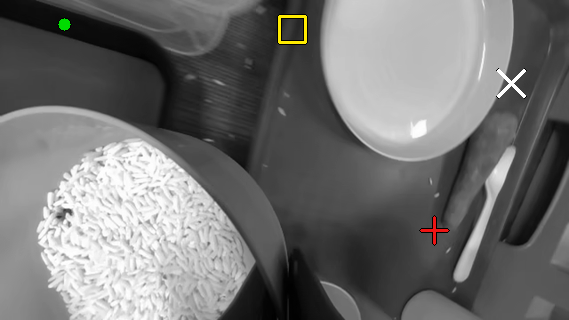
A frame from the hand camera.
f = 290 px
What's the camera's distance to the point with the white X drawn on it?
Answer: 11.4 inches.
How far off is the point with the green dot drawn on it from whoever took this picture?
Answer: 6.0 inches.
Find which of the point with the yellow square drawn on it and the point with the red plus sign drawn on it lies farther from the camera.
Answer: The point with the red plus sign drawn on it.
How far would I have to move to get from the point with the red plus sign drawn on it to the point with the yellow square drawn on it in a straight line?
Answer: 9.6 inches.
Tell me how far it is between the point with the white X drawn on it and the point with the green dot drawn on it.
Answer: 14.7 inches.
